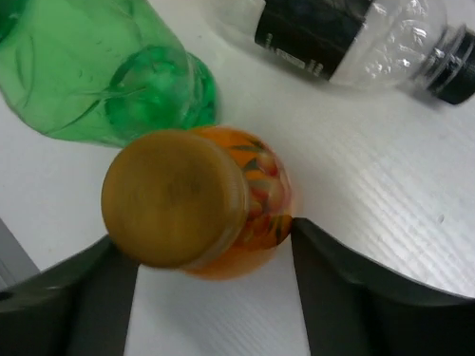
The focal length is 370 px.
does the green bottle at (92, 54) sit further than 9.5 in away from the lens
no
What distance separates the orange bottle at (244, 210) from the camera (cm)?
about 10.9 cm
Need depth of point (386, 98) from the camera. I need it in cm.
about 20.2 cm
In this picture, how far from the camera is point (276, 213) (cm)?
about 14.8 cm
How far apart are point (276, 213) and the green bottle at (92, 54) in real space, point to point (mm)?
about 87 mm
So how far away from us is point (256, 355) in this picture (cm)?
about 20.8 cm
